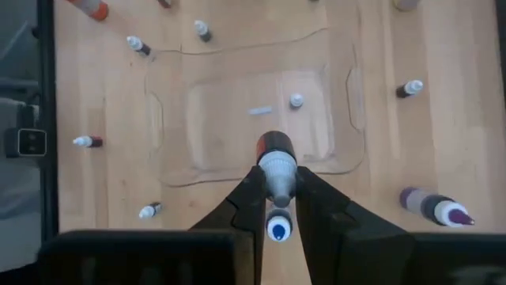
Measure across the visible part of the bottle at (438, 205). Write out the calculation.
True size: about 3.4 cm
Opposite edges: (432, 221), (442, 196)
Apparent size = sqrt((442 - 432)^2 + (221 - 196)^2) = 27 px
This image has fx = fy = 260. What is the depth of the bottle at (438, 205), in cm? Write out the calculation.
Depth = focal length * true size / apparent size = 260 * 3.4 / 27 = 32.7 cm
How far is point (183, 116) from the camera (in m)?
0.42
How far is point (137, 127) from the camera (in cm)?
42.5
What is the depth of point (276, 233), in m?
0.30
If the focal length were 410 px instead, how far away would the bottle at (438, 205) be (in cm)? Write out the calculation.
Depth = focal length * true size / apparent size = 410 * 3.4 / 27 = 51.6 cm
